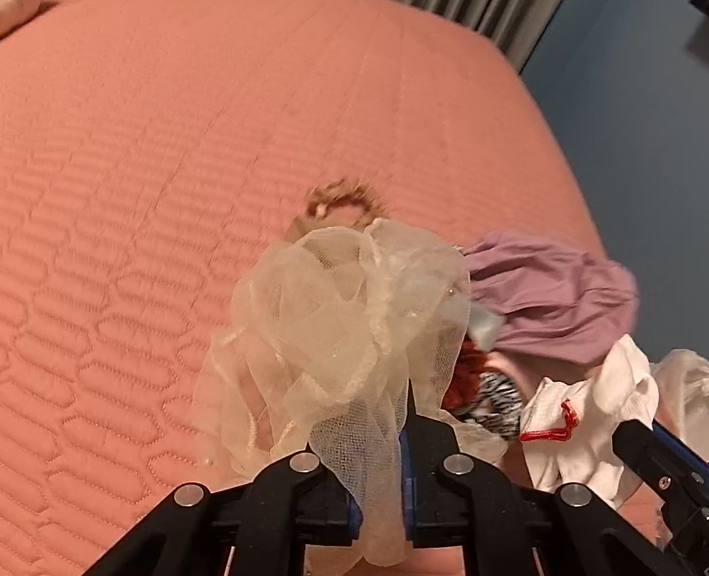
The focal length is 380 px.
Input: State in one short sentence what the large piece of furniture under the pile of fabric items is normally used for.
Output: It is normally used for sleeping or resting.
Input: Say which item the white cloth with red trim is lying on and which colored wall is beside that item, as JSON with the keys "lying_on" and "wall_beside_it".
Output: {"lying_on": "bed", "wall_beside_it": "blue wall"}
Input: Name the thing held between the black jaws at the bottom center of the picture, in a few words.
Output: Sheer cream-colored mesh fabric
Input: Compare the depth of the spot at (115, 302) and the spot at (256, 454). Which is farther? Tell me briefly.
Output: The spot at (115, 302), it's more distant.
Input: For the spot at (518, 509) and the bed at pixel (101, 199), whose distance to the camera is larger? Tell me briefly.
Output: the bed at pixel (101, 199)
